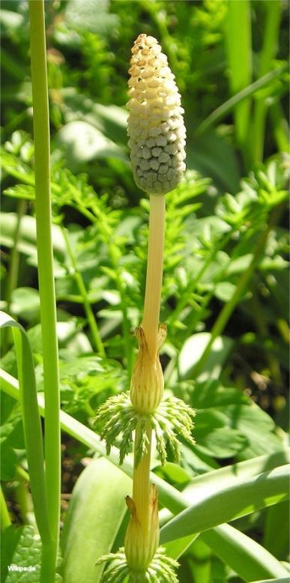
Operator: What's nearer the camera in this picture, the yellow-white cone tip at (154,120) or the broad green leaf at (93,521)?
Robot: the yellow-white cone tip
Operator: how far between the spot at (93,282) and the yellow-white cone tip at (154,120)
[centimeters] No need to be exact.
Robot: 13 centimeters
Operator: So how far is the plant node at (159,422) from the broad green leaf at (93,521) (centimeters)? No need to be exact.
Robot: 6 centimeters
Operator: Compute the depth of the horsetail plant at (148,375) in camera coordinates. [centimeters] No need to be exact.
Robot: 20 centimeters
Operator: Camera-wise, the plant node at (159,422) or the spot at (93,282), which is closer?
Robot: the plant node at (159,422)
